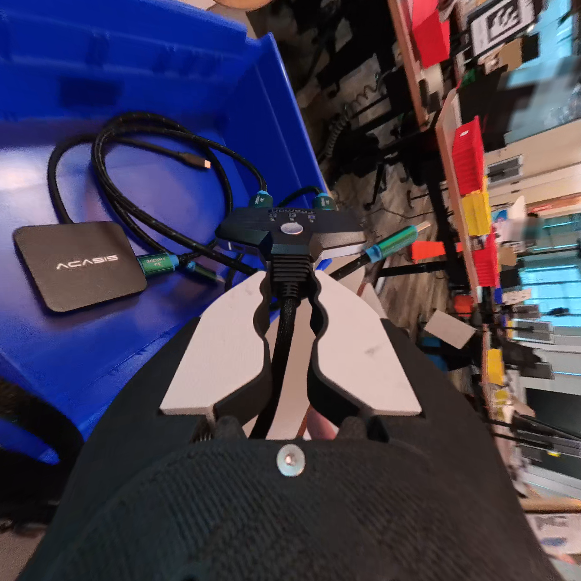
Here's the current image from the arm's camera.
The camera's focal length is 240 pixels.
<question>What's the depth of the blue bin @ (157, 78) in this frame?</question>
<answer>19.5 cm</answer>
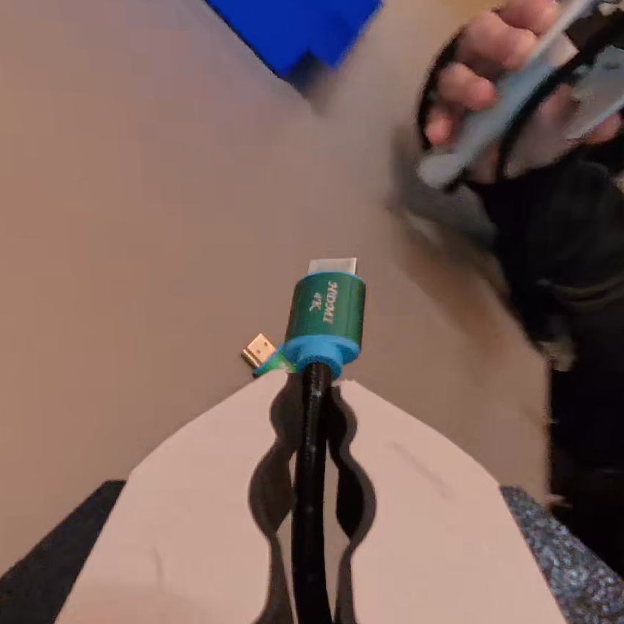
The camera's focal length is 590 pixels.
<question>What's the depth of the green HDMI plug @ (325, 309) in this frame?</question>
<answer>15.2 cm</answer>
